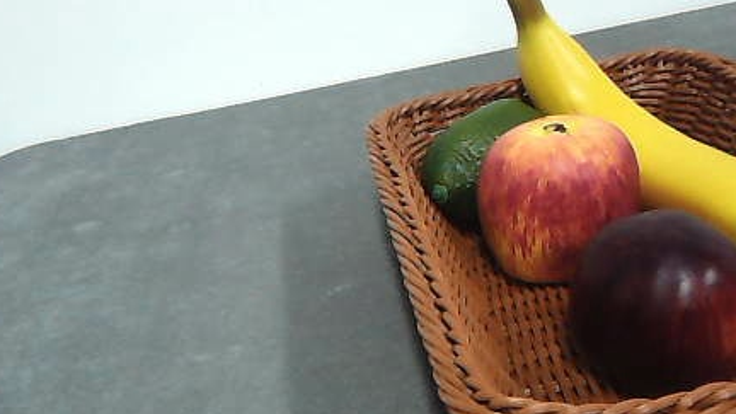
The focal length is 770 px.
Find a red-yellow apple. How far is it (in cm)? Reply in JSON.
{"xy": [559, 174], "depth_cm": 31.4}
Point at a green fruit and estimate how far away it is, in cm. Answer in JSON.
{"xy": [457, 150], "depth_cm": 38.3}
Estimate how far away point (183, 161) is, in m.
0.610
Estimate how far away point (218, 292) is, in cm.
42.3
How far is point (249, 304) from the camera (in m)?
0.407
